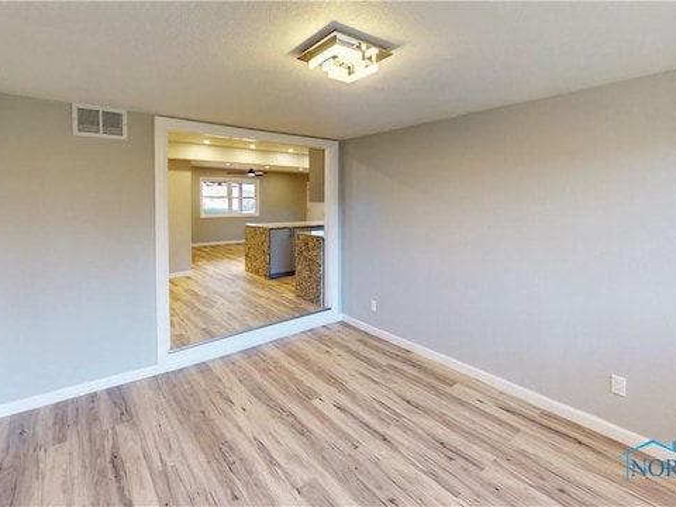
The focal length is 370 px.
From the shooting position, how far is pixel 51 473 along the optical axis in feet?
6.52

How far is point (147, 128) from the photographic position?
2.99 metres

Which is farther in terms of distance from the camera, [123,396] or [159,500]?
[123,396]

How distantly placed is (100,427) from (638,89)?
4.01 meters

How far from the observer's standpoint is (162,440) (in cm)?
231

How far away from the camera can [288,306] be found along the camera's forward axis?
511 centimetres

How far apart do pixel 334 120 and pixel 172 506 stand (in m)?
3.03

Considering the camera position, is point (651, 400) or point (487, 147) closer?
point (651, 400)

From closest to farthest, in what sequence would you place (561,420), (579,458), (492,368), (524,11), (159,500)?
(524,11) → (159,500) → (579,458) → (561,420) → (492,368)

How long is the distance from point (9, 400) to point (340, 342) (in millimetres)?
2779

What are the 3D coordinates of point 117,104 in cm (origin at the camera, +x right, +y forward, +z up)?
(-168, 272, 113)

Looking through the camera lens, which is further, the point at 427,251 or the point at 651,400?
the point at 427,251

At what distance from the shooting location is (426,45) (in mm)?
1768

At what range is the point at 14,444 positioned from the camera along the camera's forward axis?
7.26 ft

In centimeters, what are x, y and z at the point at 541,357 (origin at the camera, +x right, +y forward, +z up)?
(152, 281, -77)

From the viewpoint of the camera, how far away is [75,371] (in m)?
2.78

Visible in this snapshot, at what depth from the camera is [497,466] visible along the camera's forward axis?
85.0 inches

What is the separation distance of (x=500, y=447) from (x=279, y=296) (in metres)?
3.85

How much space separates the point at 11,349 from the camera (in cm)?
251

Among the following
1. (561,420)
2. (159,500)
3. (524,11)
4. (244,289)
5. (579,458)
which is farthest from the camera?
(244,289)

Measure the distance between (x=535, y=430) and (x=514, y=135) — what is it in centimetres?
210

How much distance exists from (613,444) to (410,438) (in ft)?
4.16

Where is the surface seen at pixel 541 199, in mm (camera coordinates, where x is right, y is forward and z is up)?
(1479, 2735, 396)
